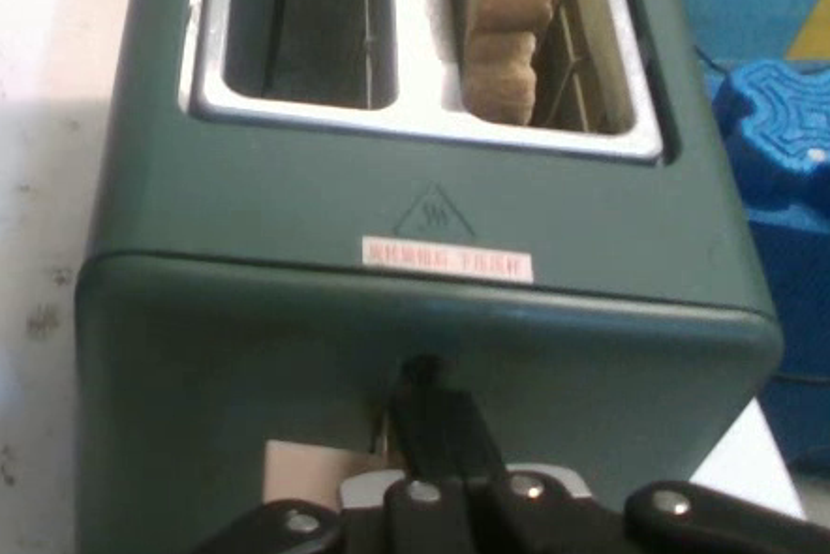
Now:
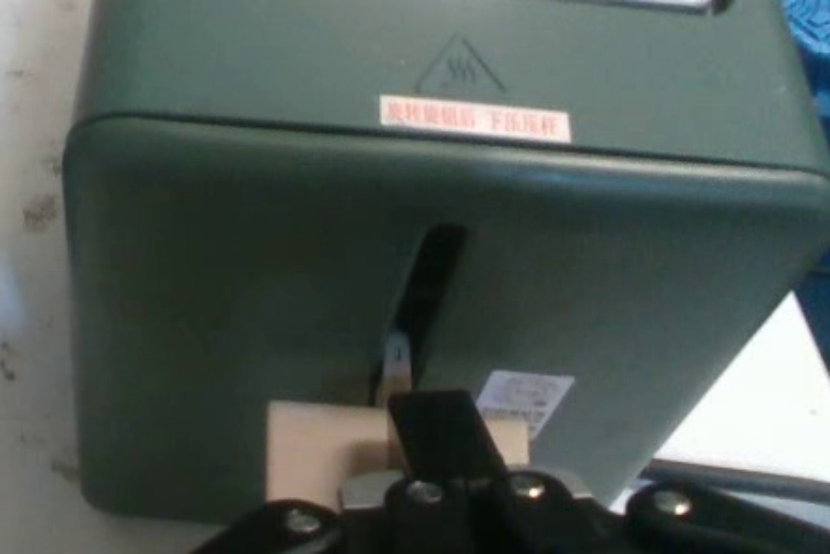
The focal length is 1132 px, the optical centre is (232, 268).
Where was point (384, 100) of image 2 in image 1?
[365, 241]
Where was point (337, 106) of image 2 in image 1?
[323, 246]
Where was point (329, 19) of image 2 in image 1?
[317, 167]
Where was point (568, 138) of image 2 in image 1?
[530, 277]
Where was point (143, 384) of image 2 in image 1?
[141, 493]
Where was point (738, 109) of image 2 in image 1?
[685, 253]
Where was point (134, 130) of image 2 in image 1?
[141, 266]
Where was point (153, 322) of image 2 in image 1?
[152, 436]
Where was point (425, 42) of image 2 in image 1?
[403, 188]
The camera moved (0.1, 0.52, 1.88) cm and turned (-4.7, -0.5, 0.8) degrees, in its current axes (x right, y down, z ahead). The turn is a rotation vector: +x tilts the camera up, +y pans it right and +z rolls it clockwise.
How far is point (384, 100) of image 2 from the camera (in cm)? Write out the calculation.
In image 1: (365, 241)
Lens distortion: small
Without the rotation = (365, 241) rotated by (4.7, 0.5, -0.8) degrees = (375, 146)
Disparity in y = 146 - 100 = 46 px
Pixels from centre = 146 - 268 = -122 px
Depth = (focal length * move down - pixels from centre * move ahead) / disparity = (1132 * 0.52 - (-122) * 1.88) / 46 = (588.64 - (-229.36)) / 46 = 818 / 46 = 17.8 cm
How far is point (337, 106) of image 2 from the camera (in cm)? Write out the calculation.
In image 1: (323, 246)
Lens distortion: small
Without the rotation = (323, 246) rotated by (4.7, 0.5, -0.8) degrees = (332, 151)
Disparity in y = 151 - 106 = 45 px
Pixels from centre = 151 - 268 = -117 px
Depth = (focal length * move down - pixels from centre * move ahead) / disparity = (1132 * 0.52 - (-117) * 1.88) / 45 = (588.64 - (-219.96)) / 45 = 808.6 / 45 = 18.0 cm
